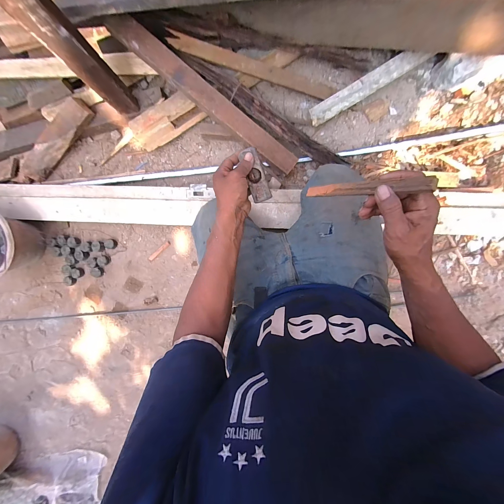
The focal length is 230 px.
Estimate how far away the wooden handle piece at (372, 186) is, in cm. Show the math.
Endpoints: (306, 195), (437, 183)
Actual size ~ 19.2 cm
Apparent size = sqrt((437 - 306)**2 + (195 - 183)**2) = 132 px
Distance from the camera = focal length * actual size / apparent size = 230 * 19.2 / 132 = 33.5 cm
